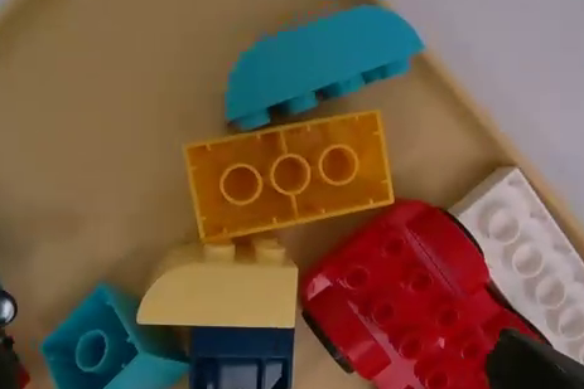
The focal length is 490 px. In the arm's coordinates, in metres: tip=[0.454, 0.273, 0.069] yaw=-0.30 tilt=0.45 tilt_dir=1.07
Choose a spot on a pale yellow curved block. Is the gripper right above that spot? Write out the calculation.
Pale yellow curved block: pixel (218, 293)
Where the gripper would land: (232, 284)
Gap right in the picture ≈ -0.004 m
Gap up in the picture ≈ -0.002 m
Picture right, in the arm's axes = (cos(yaw), sin(yaw)) = (cos(-0.30), sin(-0.30)) = (0.955, -0.296)
Picture up, in the arm's axes = (-sin(yaw), cos(yaw)) = (0.296, 0.955)
Move = gap right · picture right + gap up · picture up = -0.004 · (0.955, -0.296) + (-0.002) · (0.296, 0.955) = (-0.004, -0.001) m
Goal = tip + move = (0.454, 0.273) + (-0.004, -0.001) = (0.450, 0.272) m
Distance to move = √((-0.004)² + (-0.001)²) = 0.004 m
Lined up (within 0.02 m)? 0.004 < 0.02, so yes
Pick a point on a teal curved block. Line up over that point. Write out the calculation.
Teal curved block: pixel (319, 63)
Where the gripper would land: (232, 284)
Gap right in the picture ≈ 0.027 m
Gap up in the picture ≈ 0.068 m
Picture right, in the arm's axes = (cos(yaw), sin(yaw)) = (cos(-0.30), sin(-0.30)) = (0.955, -0.296)
Picture up, in the arm's axes = (-sin(yaw), cos(yaw)) = (0.296, 0.955)
Move = gap right · picture right + gap up · picture up = 0.027 · (0.955, -0.296) + 0.068 · (0.296, 0.955) = (0.046, 0.057) m
Goal = tip + move = (0.454, 0.273) + (0.046, 0.057) = (0.500, 0.330) m
Distance to move = √(0.046² + 0.057²) = 0.073 m
Lined up before the move (within 0.02 m)? 0.073 ≥ 0.02, so no
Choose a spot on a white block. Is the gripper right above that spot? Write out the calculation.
White block: pixel (545, 273)
Where the gripper would land: (232, 284)
Gap right in the picture ≈ 0.117 m
Gap up in the picture ≈ -0.004 m
Picture right, in the arm's axes = (cos(yaw), sin(yaw)) = (cos(-0.30), sin(-0.30)) = (0.955, -0.296)
Picture up, in the arm's axes = (-sin(yaw), cos(yaw)) = (0.296, 0.955)
Move = gap right · picture right + gap up · picture up = 0.117 · (0.955, -0.296) + (-0.004) · (0.296, 0.955) = (0.111, -0.038) m
Goal = tip + move = (0.454, 0.273) + (0.111, -0.038) = (0.565, 0.235) m
Distance to move = √(0.111² + (-0.038)²) = 0.117 m
Lined up (within 0.02 m)? 0.117 ≥ 0.02, so no
